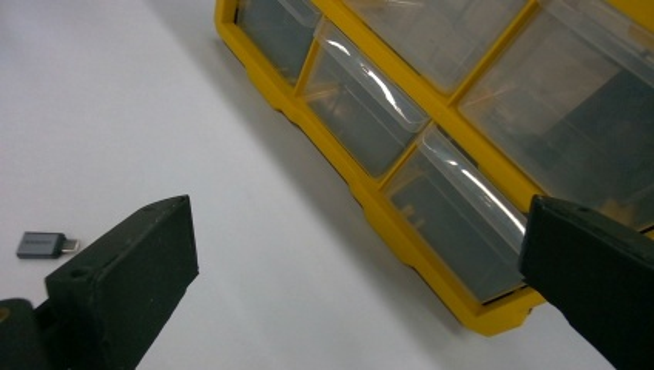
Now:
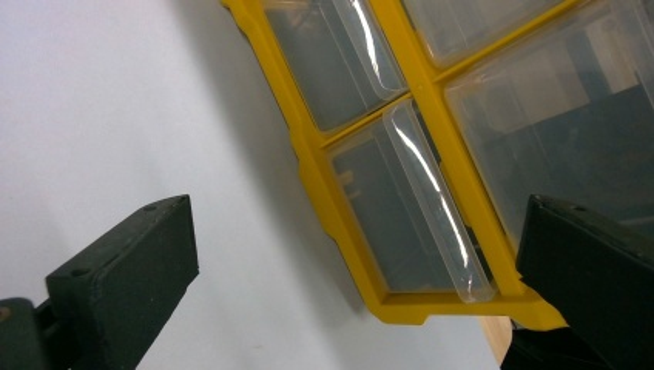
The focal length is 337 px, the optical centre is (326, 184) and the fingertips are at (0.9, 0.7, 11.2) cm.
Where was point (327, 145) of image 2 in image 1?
[382, 186]
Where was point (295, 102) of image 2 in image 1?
[347, 162]
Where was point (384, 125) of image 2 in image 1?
[422, 152]
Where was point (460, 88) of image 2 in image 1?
[471, 102]
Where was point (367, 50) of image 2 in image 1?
[388, 100]
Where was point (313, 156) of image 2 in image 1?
[373, 198]
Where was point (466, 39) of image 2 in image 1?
[463, 63]
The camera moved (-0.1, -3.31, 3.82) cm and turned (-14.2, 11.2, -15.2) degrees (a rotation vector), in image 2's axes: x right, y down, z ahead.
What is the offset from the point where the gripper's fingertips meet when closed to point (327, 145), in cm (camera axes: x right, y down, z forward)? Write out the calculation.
Same point in image 1: (382, 186)
Lens distortion: small
With the camera's turn undone = (382, 186) rotated by (14.2, -11.2, 15.2) degrees = (325, 108)
Disparity in y = 108 - 145 = -37 px
Pixels from centre = 108 - 184 = -76 px
Depth = (focal length * move down - pixels from centre * move ahead) / disparity = (337 * (-3.31) - (-76) * 3.82) / (-37) = (-1115.47 - (-290.32)) / (-37) = -825.15 / (-37) = 22.3 cm
Right of the camera = (x - centre x) * depth / focal length = (327 - 326) * 22.3 / 337 = 0.1 cm
Down from the camera = (y - centre y) * depth / focal length = (145 - 184) * 22.3 / 337 = -2.6 cm
Offset = (right, down, depth) - fingertips = (0.1, -2.6, 22.3) - (0.9, 0.7, 11.2) = (-0.8, -3.3, 11.1) cm
Would the fingertips close on that exact spot? no
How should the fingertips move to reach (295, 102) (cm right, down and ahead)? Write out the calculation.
Same point in image 1: (347, 162)
Lens distortion: small
With the camera's turn undone = (347, 162) rotated by (14.2, -11.2, 15.2) degrees = (298, 73)
Disparity in y = 73 - 102 = -29 px
Pixels from centre = 73 - 184 = -111 px
Depth = (focal length * move down - pixels from centre * move ahead) / disparity = (337 * (-3.31) - (-111) * 3.82) / (-29) = (-1115.47 - (-424.02)) / (-29) = -691.45 / (-29) = 23.8 cm
Right of the camera = (x - centre x) * depth / focal length = (295 - 326) * 23.8 / 337 = -2.2 cm
Down from the camera = (y - centre y) * depth / focal length = (102 - 184) * 23.8 / 337 = -5.8 cm
Offset = (right, down, depth) - fingertips = (-2.2, -5.8, 23.8) - (0.9, 0.7, 11.2) = (-3.1, -6.5, 12.6) cm
Would the fingertips close on that exact spot? no
